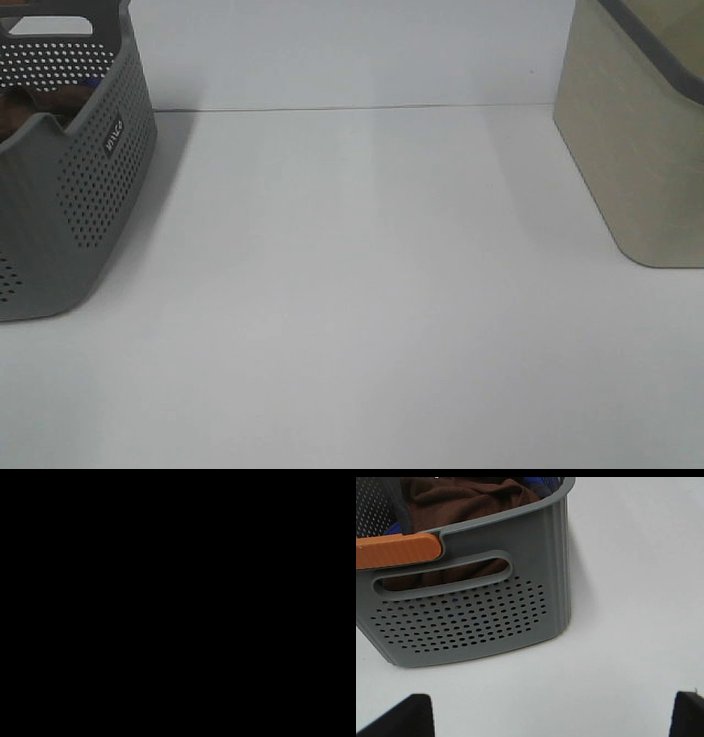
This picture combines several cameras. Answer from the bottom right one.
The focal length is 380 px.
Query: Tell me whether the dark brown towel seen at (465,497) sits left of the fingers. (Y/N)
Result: Y
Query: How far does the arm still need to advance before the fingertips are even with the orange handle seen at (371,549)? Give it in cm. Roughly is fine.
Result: 19 cm
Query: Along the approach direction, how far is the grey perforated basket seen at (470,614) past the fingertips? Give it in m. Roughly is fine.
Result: 0.26 m
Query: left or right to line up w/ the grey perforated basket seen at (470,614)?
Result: Left
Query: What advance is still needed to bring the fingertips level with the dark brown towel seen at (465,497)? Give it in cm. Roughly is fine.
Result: 38 cm
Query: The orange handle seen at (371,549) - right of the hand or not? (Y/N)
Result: N
